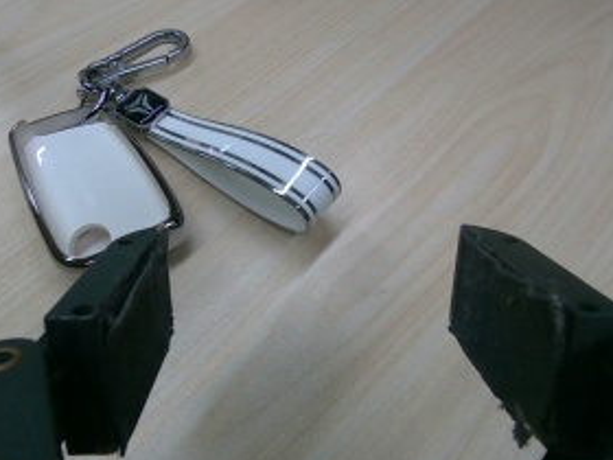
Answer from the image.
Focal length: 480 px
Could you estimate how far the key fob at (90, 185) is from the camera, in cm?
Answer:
approximately 14.6cm
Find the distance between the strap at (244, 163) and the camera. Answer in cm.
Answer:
approximately 14.8cm
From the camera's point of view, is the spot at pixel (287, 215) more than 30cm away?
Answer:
nope
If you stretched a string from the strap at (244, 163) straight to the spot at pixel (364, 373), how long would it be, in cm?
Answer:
approximately 7.2cm
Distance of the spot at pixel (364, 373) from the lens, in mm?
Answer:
approximately 136mm
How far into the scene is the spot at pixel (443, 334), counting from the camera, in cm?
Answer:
approximately 14.2cm
